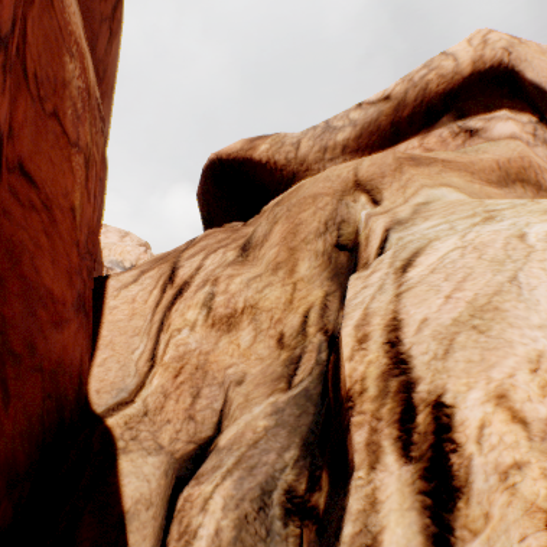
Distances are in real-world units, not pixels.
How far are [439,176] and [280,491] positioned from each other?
15.4ft

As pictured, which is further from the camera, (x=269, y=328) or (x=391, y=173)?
(x=391, y=173)

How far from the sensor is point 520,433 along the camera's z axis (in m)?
2.61

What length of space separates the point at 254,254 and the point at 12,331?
357 centimetres

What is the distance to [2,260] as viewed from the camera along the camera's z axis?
370cm

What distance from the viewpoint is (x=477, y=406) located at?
9.09 ft

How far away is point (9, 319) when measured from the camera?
3.81 m

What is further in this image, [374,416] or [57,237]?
[57,237]

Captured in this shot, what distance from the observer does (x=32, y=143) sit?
4233 mm

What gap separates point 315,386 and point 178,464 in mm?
1670

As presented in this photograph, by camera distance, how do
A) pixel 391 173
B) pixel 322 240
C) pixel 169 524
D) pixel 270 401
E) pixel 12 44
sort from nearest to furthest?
1. pixel 12 44
2. pixel 169 524
3. pixel 270 401
4. pixel 322 240
5. pixel 391 173

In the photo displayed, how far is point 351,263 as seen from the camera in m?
5.91

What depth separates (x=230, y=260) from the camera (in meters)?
6.75

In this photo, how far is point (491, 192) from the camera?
6.86 metres

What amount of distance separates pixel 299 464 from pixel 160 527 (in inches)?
57.5

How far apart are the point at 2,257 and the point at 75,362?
1.91 metres

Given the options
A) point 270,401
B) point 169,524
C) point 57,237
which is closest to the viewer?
point 169,524

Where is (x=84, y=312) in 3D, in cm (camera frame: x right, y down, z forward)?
(-244, 50, 564)

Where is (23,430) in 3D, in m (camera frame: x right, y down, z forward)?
(-2.39, 1.50, 4.09)

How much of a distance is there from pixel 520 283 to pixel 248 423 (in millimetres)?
2819

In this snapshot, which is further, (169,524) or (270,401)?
(270,401)

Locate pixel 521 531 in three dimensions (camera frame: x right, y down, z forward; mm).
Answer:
(1166, 1241, 2386)

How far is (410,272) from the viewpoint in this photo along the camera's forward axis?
13.2 feet
